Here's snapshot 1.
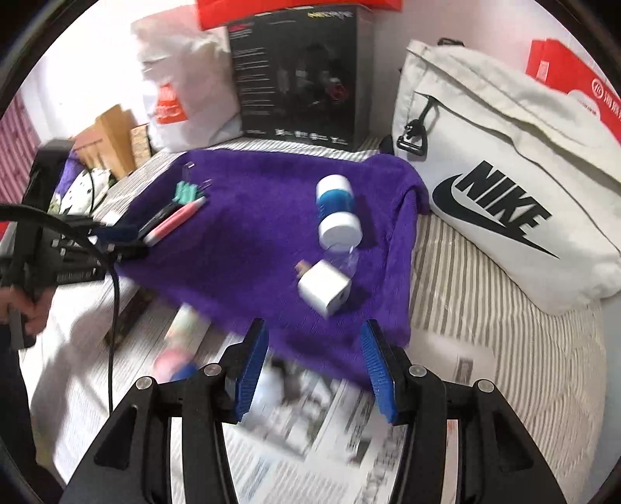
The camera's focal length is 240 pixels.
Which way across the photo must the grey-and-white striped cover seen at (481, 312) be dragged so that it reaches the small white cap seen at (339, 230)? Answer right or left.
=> Left.
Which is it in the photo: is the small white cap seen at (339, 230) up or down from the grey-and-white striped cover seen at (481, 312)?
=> Up.
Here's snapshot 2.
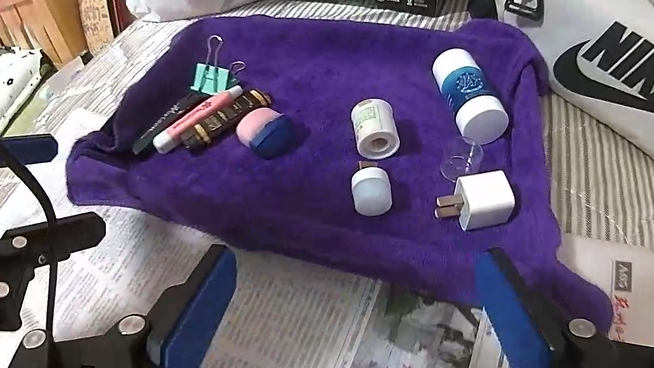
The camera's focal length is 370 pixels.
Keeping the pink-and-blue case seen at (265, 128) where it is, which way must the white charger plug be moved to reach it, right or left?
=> Left.
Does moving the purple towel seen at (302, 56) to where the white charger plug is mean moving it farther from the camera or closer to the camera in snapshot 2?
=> Closer.
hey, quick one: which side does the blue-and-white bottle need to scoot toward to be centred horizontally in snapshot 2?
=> Left.
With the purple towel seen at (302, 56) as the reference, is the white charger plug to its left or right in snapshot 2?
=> Right.
